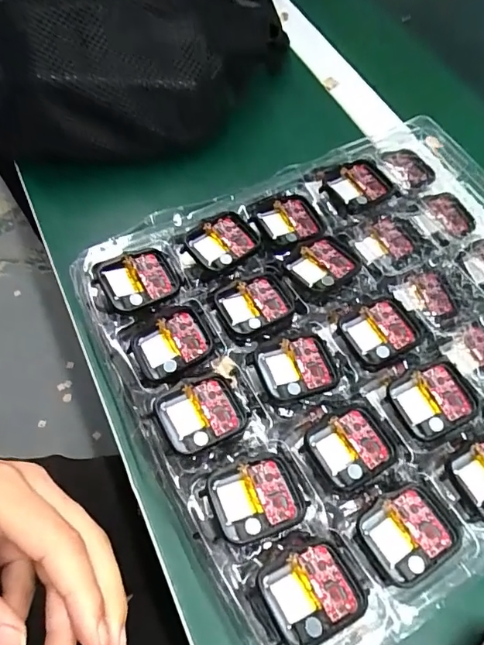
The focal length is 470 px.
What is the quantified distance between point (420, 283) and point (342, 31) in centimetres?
60.0

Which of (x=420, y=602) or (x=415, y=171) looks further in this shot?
(x=415, y=171)

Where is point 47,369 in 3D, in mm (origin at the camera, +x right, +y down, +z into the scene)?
(-448, 110, 1085)

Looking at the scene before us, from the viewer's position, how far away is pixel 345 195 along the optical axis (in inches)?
12.91

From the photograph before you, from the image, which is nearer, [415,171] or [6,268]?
[415,171]

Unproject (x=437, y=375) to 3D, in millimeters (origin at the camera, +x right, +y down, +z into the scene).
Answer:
(110, 30, 264)

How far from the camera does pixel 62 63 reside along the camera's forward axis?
341 mm

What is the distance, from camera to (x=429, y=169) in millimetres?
360

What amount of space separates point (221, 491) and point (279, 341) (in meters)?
0.089

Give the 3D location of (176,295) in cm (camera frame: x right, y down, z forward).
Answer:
(-3.9, -1.6, 28.7)

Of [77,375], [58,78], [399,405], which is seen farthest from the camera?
[77,375]

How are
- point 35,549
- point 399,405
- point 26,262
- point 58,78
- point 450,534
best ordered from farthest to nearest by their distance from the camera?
point 26,262 → point 58,78 → point 399,405 → point 450,534 → point 35,549

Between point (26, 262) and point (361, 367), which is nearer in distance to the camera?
point (361, 367)

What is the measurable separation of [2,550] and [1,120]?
0.331 metres

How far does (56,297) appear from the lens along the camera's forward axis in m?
1.145

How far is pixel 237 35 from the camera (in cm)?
39.8

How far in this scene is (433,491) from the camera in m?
0.235

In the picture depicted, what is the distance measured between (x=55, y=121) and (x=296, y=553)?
0.350m

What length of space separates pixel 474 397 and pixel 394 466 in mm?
63

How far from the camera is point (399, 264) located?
31.7 cm

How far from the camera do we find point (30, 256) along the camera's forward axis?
118.3 cm

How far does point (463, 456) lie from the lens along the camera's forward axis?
0.241 metres

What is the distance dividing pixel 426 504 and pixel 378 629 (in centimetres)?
6.2
